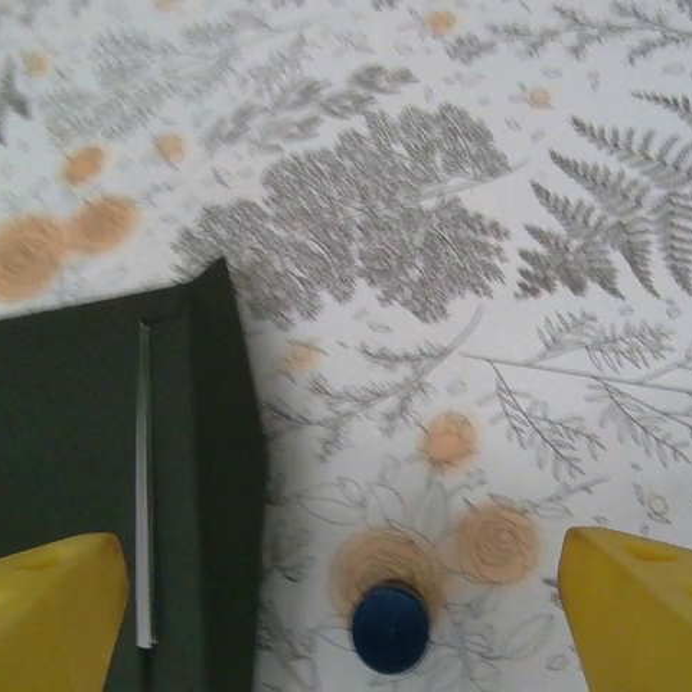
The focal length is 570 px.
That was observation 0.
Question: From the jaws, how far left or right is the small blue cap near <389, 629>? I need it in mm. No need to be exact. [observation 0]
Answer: right by 16

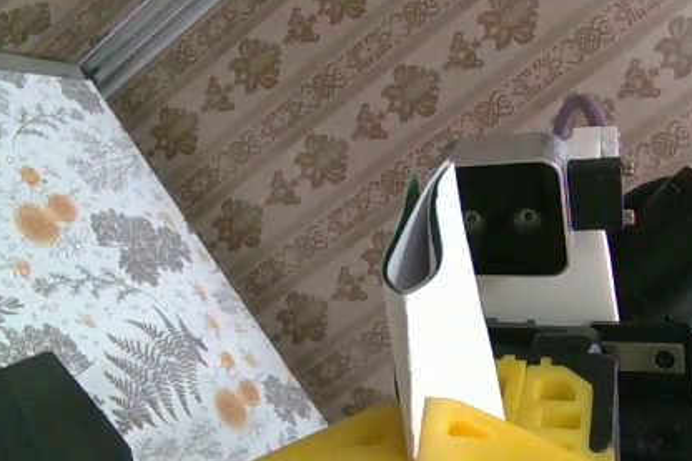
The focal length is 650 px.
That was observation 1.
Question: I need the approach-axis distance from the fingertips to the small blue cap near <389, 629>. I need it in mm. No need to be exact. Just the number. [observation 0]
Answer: 48

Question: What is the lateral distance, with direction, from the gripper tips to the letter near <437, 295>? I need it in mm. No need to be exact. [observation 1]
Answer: right by 3

